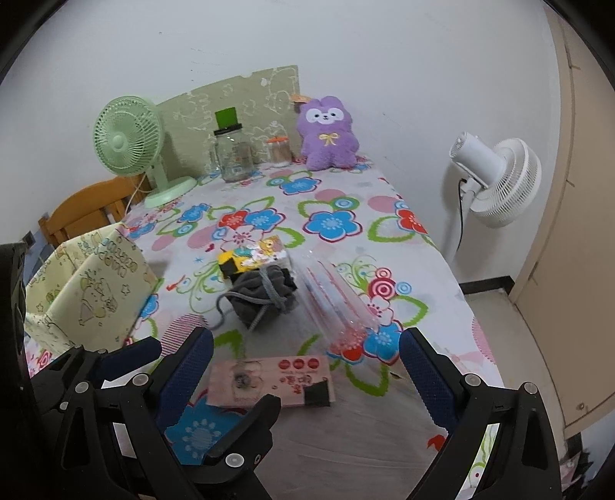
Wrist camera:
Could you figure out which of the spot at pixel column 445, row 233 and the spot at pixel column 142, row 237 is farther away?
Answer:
spot at pixel column 445, row 233
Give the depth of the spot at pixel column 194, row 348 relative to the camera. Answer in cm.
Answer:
9.0
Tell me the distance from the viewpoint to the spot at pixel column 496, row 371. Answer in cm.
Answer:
13.0
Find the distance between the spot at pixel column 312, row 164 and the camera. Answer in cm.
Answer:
51.4
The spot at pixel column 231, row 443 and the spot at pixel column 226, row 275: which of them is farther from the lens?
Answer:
spot at pixel column 226, row 275
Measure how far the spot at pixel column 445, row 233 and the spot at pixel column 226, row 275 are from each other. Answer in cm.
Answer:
84.3
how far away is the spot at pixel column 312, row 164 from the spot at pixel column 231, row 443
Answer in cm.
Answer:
53.7
